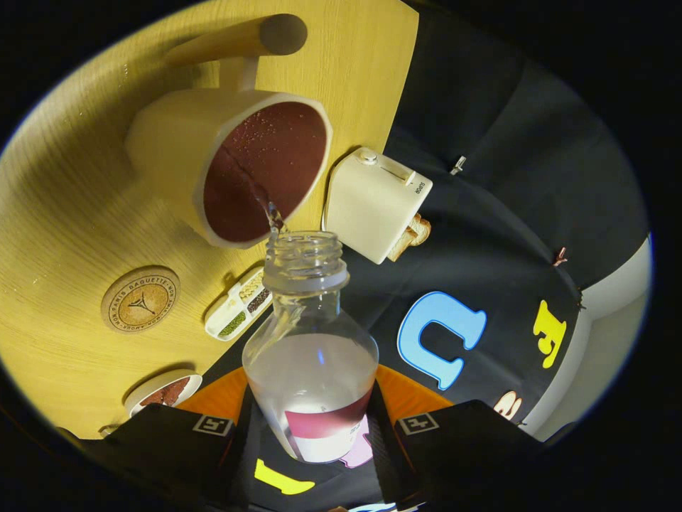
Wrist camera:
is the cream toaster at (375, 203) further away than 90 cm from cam No
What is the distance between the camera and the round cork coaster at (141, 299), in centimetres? About 15.0 cm.
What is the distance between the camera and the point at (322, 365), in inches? Approximately 3.2 in.
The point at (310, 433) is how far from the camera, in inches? 3.2 in.
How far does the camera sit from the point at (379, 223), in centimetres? 38.5 cm, roughly.
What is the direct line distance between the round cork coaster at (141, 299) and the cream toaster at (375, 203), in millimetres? About 343 mm.
